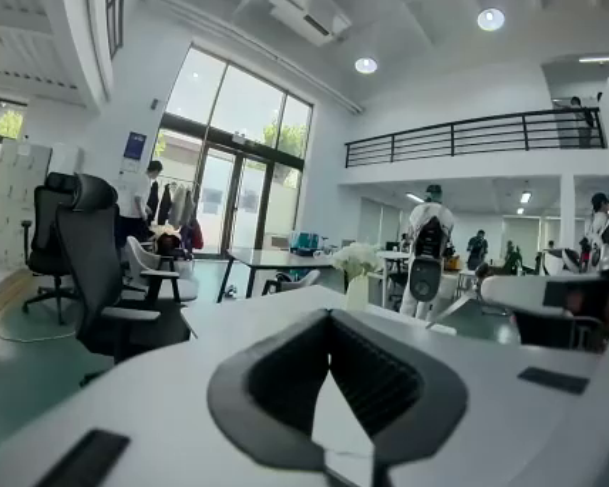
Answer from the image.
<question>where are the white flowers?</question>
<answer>the white flowers are in a pale vase on the table.</answer>
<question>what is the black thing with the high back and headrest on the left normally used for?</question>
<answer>sitting on at a desk</answer>
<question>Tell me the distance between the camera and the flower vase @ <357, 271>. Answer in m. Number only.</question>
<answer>0.59</answer>
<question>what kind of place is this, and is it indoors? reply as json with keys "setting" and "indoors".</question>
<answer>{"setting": "open office or lab space", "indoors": true}</answer>
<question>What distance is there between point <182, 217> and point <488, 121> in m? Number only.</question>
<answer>6.01</answer>
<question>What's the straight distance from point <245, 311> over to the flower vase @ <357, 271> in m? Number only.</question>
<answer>0.43</answer>
